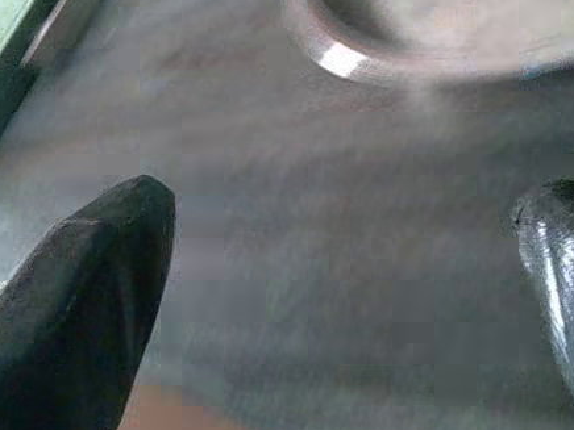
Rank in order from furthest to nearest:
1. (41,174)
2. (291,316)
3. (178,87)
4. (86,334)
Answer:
1. (41,174)
2. (178,87)
3. (291,316)
4. (86,334)

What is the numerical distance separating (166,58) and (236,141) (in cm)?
7.5

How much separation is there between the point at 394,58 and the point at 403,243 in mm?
45

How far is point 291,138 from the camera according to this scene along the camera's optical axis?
15.0 cm

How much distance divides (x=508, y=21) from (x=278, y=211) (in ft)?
0.246

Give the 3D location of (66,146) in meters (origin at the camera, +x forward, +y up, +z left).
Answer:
(0.237, 0.031, 0.098)

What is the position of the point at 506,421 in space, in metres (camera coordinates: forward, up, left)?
(0.087, -0.033, -0.035)

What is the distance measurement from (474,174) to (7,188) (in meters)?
0.225

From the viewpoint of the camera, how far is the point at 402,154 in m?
0.126

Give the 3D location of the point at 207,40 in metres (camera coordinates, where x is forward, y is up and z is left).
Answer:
(0.202, 0.068, 0.031)

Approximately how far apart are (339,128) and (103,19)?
192 mm

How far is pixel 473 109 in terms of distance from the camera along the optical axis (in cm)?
11.7

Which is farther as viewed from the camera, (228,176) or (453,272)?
(228,176)

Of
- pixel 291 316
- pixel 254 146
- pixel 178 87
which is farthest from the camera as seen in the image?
pixel 178 87

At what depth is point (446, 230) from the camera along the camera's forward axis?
11.0 cm

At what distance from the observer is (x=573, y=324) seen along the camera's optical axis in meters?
0.079

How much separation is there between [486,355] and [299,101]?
9.0 centimetres

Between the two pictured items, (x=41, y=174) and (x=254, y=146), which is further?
(x=41, y=174)

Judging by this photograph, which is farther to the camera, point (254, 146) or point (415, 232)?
point (254, 146)

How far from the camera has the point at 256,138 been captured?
0.159 m

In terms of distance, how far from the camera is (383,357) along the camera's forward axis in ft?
0.355

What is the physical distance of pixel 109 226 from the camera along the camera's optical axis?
0.245 feet

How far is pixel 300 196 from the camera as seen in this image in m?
0.139
